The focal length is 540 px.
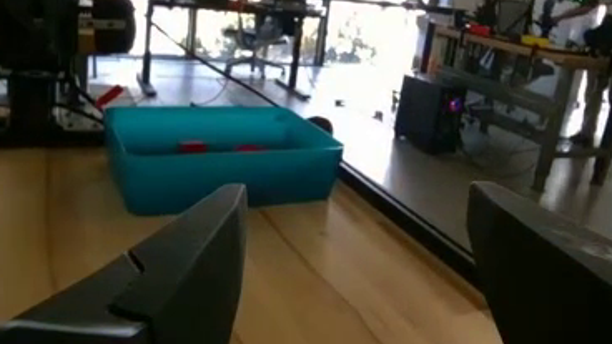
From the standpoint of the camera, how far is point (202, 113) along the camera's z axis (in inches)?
28.66

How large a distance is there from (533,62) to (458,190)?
1148mm

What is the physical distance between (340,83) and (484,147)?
130.8 cm

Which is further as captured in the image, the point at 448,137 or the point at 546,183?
the point at 448,137

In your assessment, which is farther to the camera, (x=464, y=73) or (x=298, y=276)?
(x=464, y=73)

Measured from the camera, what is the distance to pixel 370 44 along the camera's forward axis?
474.7cm

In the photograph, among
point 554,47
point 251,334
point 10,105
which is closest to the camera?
point 251,334

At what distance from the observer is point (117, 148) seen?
57.7cm

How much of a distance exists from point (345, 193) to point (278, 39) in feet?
12.801

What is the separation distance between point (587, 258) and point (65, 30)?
0.575 meters

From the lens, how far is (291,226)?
57.7cm

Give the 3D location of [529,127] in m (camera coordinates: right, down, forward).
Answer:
(1.428, -0.288, 3.405)

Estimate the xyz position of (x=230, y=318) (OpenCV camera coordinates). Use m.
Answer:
(-0.012, 0.024, 0.093)

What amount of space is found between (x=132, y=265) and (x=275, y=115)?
707mm

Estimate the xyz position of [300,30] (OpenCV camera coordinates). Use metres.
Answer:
(-0.045, -1.161, 4.368)

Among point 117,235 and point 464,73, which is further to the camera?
point 464,73

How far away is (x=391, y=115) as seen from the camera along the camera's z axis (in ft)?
13.513

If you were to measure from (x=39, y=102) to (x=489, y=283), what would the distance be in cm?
70.4

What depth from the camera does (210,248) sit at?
0.080 meters

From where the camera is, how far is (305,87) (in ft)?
14.449

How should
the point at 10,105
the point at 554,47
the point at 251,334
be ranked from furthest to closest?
1. the point at 554,47
2. the point at 10,105
3. the point at 251,334

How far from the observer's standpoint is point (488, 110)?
3.717m

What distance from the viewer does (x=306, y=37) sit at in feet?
15.356
